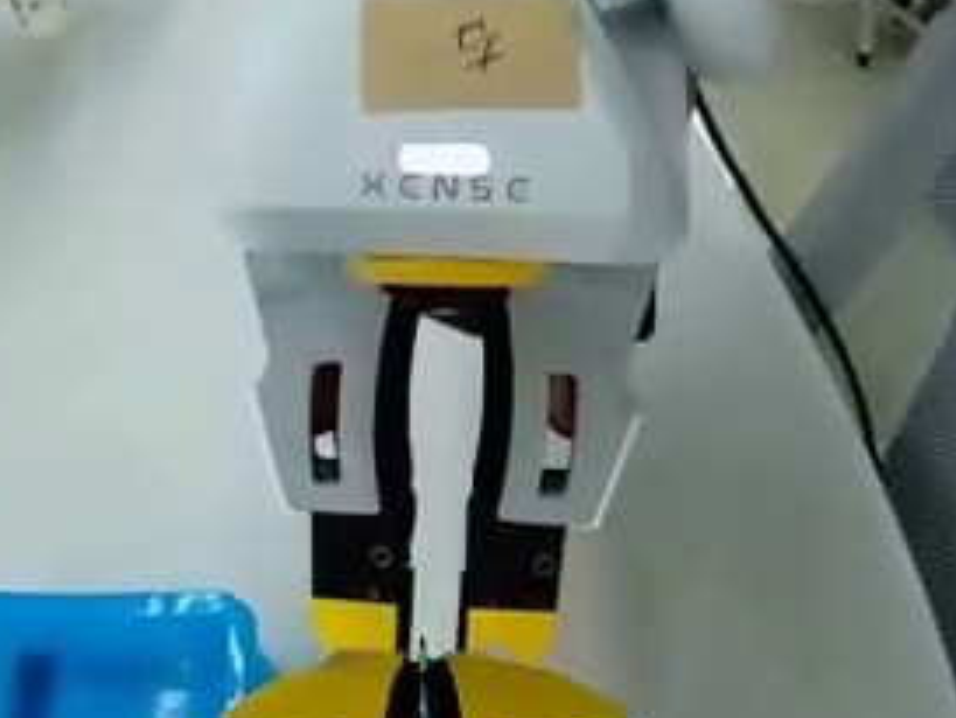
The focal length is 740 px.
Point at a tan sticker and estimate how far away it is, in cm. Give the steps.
Pixel: (439, 47)
Edges: (362, 50), (576, 50)
Span in the image = 576 - 362 = 214 px
Actual span ≈ 2.4 cm
Distance = focal length · actual span / span in the image = 740 · 2.4 / 214 = 8.3 cm
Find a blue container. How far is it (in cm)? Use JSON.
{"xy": [57, 695], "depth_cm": 23.1}
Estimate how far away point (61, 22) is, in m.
0.623
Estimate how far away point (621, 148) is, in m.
0.080
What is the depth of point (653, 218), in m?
0.089
